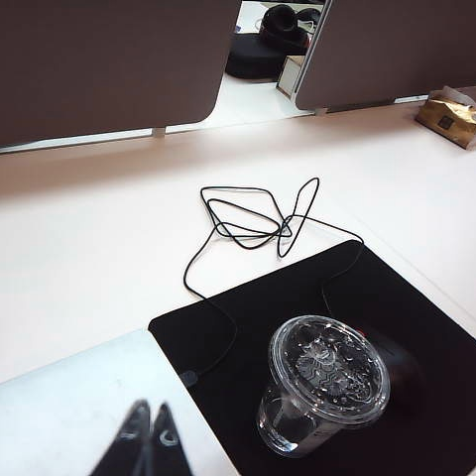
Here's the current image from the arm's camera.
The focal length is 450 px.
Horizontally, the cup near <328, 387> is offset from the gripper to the right.
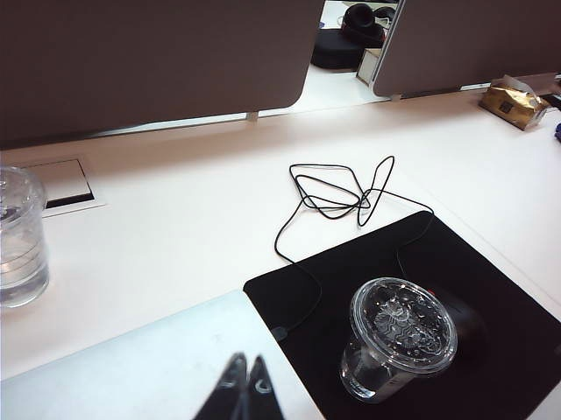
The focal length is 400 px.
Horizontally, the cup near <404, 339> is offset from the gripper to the right.
